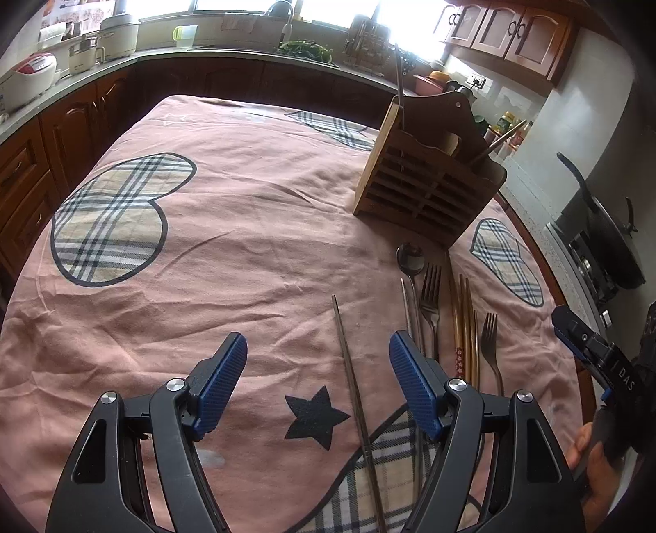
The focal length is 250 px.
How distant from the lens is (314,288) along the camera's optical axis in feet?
0.696

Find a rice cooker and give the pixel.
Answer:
[29, 78]

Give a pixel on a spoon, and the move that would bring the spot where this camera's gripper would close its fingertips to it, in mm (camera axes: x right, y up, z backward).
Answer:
[410, 258], offset (101, 46, -125)

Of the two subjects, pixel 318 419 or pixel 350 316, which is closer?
pixel 318 419

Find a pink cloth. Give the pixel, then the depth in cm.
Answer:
(246,254), 21.1 cm

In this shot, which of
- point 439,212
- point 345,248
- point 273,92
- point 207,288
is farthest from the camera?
point 273,92

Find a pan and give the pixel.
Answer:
[607, 246]

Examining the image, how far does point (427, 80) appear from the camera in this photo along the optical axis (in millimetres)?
1196

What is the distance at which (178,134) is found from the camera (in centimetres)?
31.0

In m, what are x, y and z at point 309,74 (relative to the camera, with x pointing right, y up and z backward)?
(-0.031, 0.944, -0.966)

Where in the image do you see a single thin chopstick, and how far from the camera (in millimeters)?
[353,381], 170 millimeters

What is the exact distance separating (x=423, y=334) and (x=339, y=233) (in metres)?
0.133

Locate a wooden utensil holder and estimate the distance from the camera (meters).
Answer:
(422, 185), 0.248 meters

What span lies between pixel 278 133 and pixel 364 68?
1378 mm

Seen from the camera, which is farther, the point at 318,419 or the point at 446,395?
the point at 318,419

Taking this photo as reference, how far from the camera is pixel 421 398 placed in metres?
0.076

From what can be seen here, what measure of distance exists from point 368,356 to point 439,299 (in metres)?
0.116

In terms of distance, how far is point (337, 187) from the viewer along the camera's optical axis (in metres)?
0.321

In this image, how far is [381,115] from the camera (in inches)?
45.14

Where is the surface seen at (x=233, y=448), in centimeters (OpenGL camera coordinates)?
(-5.0, -11.0, -12.0)

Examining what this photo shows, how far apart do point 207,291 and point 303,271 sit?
8.3 centimetres

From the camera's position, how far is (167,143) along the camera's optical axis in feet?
0.940

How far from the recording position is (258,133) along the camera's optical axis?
36.2cm
